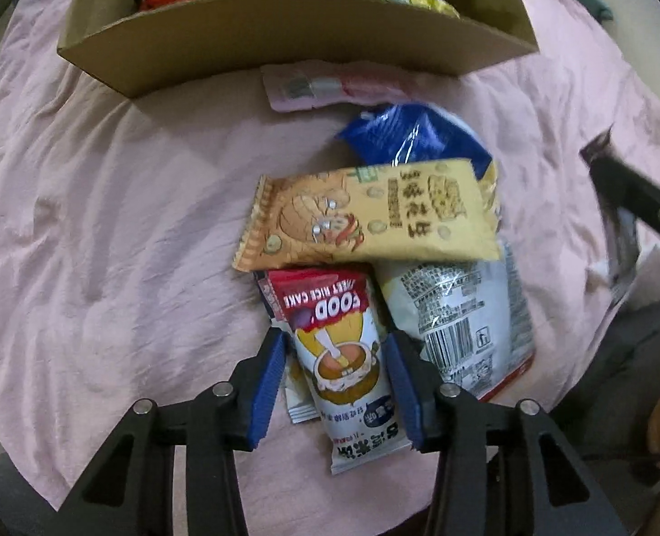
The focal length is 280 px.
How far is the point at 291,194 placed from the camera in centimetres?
12.5

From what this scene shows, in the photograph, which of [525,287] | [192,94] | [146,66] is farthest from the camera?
[525,287]

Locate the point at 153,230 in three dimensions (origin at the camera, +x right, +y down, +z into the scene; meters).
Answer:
(-0.092, -0.020, 0.124)

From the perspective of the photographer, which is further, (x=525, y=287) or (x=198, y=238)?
(x=525, y=287)

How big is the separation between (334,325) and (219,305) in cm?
5.9

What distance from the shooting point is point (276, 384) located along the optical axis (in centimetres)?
9.4

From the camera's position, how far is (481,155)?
0.389 ft

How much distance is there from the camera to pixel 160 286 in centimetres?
12.2

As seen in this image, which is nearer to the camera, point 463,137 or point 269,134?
point 463,137

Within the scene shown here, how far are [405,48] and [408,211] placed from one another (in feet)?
0.417

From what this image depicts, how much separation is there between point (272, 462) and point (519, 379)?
0.511 ft

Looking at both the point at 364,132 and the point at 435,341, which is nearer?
the point at 435,341

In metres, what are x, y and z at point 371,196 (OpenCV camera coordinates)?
(0.017, -0.030, 0.114)

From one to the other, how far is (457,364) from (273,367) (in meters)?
0.073

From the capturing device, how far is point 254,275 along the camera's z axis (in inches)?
5.10

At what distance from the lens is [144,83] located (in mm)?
119

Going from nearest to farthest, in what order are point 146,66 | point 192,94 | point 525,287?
point 146,66 < point 192,94 < point 525,287

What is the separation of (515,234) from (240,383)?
187 mm

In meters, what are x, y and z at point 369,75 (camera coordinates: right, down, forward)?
(0.027, -0.131, 0.156)

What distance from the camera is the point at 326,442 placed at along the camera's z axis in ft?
0.396

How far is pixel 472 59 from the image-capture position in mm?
142

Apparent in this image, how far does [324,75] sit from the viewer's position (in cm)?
14.7

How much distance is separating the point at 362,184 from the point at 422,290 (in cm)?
5.2
